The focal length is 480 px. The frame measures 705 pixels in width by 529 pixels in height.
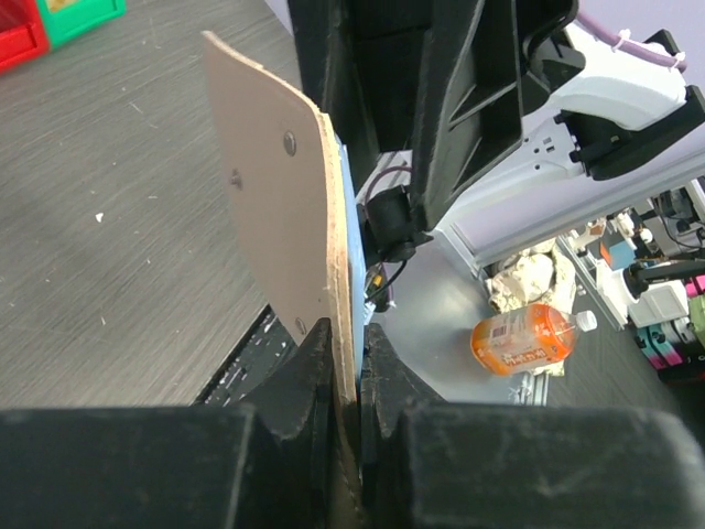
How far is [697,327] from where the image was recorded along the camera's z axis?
4.074 m

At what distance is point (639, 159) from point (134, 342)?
1.737 feet

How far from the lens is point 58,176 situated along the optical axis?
1.489 ft

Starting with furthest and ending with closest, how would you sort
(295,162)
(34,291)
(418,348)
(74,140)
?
1. (418,348)
2. (74,140)
3. (34,291)
4. (295,162)

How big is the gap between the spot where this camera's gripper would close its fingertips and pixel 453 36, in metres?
0.098

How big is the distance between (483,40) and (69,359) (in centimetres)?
40.5

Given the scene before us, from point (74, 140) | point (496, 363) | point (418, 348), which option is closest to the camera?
point (74, 140)

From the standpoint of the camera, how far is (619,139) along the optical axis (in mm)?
476

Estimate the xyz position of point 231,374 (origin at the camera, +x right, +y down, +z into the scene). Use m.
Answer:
(-0.129, 0.117, 0.506)

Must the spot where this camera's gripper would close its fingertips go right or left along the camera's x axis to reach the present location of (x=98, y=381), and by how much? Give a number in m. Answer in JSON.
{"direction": "left", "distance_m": 0.220}

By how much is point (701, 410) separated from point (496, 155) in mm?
6131

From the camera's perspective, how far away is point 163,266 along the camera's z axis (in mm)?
497

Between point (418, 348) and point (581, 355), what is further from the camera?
point (581, 355)

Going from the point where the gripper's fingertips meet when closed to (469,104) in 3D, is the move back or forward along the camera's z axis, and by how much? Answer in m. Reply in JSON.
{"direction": "forward", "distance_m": 0.022}

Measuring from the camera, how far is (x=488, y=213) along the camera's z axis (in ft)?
3.027

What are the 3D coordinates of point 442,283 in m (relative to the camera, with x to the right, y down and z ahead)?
(0.163, 0.035, 0.865)

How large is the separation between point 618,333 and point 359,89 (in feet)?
15.515

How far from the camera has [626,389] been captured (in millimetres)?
3827

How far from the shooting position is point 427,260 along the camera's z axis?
0.858 m

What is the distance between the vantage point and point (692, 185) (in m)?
0.863

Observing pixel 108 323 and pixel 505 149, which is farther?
pixel 108 323

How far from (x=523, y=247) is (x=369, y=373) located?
89.2 cm

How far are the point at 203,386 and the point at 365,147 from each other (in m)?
0.366

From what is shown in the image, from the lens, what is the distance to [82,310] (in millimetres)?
425

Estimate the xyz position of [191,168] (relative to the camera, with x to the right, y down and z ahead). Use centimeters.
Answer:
(-19.3, -11.5, 56.9)

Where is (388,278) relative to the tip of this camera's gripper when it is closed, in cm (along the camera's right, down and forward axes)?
(5.9, 0.3, 60.7)

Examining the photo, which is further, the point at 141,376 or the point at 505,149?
the point at 141,376
